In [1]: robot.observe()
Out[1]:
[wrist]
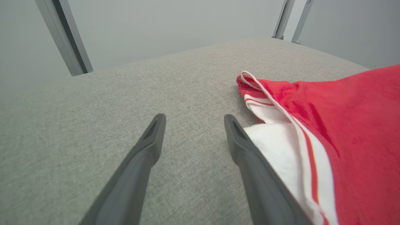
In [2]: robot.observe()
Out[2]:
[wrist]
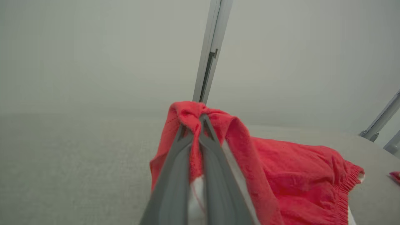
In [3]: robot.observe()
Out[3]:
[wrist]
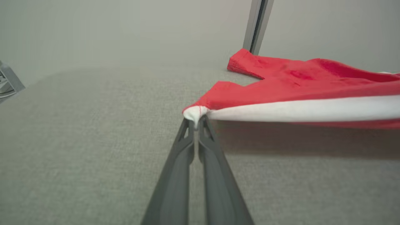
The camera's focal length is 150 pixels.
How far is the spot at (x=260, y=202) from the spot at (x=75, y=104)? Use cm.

25.2

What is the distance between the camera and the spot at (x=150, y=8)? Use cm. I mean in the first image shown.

48.7

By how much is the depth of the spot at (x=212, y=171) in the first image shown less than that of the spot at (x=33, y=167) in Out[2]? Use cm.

8.5

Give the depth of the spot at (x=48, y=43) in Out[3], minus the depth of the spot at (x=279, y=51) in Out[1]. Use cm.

21.6

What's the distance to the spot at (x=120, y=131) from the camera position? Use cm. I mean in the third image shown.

16.8

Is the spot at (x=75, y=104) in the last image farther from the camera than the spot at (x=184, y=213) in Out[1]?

yes

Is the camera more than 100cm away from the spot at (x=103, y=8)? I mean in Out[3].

no

